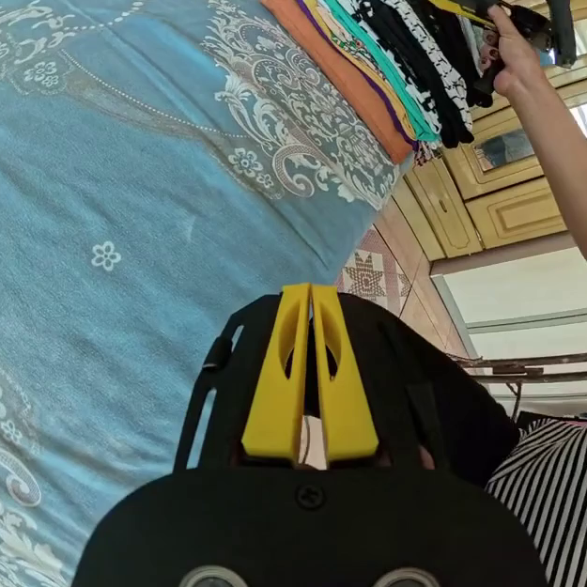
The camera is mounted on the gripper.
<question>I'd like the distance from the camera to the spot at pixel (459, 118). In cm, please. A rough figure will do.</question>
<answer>71 centimetres.</answer>
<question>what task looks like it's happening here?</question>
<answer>someone seems to be sorting or arranging folded clothes with hand-held grippers.</answer>
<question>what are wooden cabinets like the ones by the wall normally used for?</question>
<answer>storing things</answer>
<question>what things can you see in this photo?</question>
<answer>a bed, folded clothes, wooden cabinets, a rug, a gripper and a hand</answer>
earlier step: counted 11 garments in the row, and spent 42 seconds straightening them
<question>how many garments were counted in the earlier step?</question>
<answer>11 garments</answer>
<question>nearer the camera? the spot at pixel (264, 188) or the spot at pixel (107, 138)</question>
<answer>The spot at pixel (107, 138).</answer>
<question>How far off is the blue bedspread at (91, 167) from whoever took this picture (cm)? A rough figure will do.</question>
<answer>32 centimetres.</answer>
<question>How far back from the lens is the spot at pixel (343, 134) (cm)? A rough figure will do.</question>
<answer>78 centimetres.</answer>
